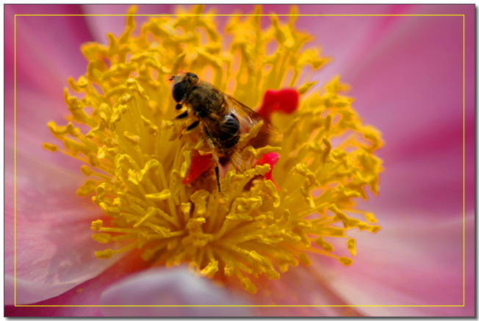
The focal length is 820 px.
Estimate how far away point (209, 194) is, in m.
0.107
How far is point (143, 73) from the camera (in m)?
0.113
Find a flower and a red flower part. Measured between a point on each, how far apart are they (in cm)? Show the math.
Flower: at (285, 278), depth ≈ 11.4 cm
Red flower part: at (279, 102), depth ≈ 11.6 cm
Gap in the image plane ≈ 2.5 cm
Depth gap = 11.6 − 11.4 = 0.2 cm
Straight-line distance = √(gap in the image plane² + depth gap²) = √(2.5² + 0.2²) = 2.5 cm
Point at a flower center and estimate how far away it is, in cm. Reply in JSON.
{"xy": [179, 170], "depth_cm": 10.8}
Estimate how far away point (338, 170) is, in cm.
11.6
